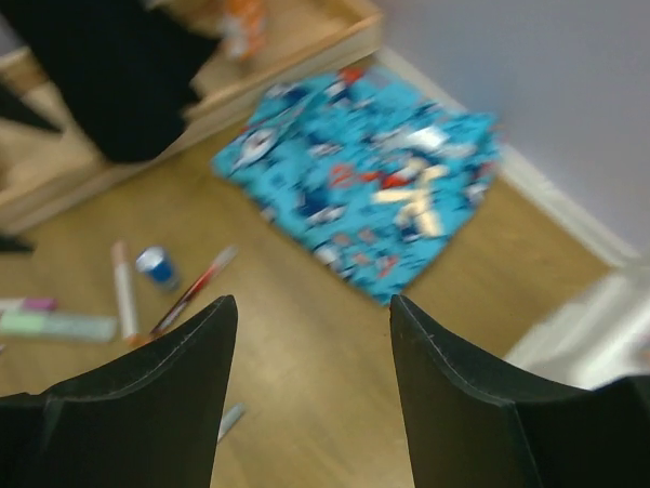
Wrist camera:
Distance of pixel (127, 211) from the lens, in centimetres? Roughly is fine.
Close to 53 cm.

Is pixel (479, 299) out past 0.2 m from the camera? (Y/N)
Y

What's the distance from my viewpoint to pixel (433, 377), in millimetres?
Roughly 87 mm.

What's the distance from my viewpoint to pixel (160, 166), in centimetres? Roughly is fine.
Estimated at 56 cm.

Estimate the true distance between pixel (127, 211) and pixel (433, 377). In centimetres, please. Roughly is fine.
roughly 52 cm

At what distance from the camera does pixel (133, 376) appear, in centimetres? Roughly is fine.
That's 8 cm.

